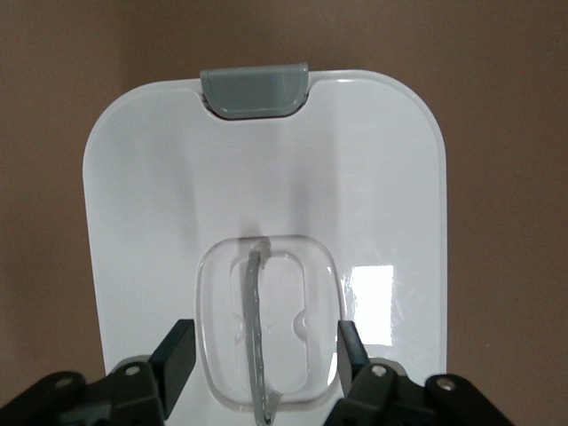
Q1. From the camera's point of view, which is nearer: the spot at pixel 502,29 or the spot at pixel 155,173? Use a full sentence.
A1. Between the spot at pixel 502,29 and the spot at pixel 155,173, the one that comes first in depth is the spot at pixel 155,173.

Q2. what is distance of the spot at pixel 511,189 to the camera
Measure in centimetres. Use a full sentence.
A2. In camera coordinates, the spot at pixel 511,189 has a depth of 36.1 cm.

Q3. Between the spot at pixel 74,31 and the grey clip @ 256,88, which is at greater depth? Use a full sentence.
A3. Between the spot at pixel 74,31 and the grey clip @ 256,88, the object deeper in the scene is the spot at pixel 74,31.

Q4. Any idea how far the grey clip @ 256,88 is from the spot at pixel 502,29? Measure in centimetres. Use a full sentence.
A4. The grey clip @ 256,88 and the spot at pixel 502,29 sit about 29.7 cm from each other.

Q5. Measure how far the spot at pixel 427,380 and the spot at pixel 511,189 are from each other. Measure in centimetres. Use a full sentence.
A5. Going straight from the spot at pixel 427,380 to the spot at pixel 511,189 covers 32.9 cm.

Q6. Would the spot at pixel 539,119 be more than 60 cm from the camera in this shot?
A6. nope

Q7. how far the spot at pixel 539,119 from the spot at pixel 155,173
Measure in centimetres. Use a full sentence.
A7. The spot at pixel 539,119 and the spot at pixel 155,173 are 37.7 cm apart.

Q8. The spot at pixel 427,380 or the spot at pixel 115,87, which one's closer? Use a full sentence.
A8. For the spot at pixel 115,87 versus the spot at pixel 427,380, closer to the camera is the spot at pixel 427,380.

